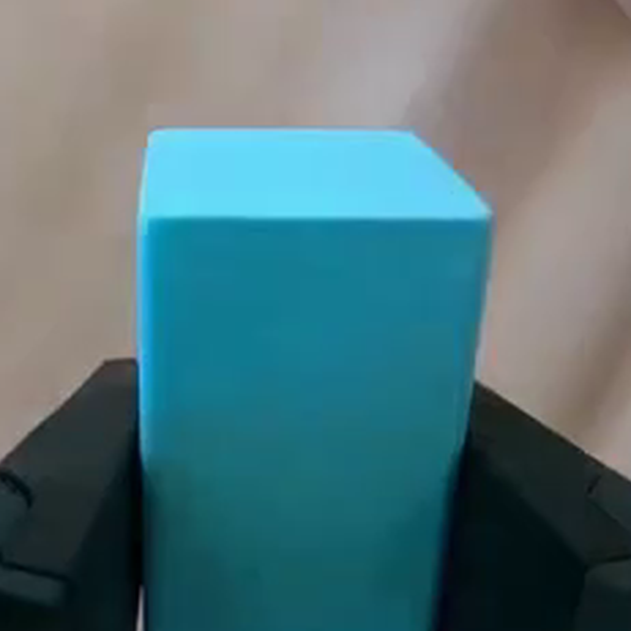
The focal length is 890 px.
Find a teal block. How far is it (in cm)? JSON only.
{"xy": [310, 228], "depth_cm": 7.4}
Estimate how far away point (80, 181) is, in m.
0.228
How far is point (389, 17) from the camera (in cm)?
23.6
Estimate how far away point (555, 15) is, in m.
0.239
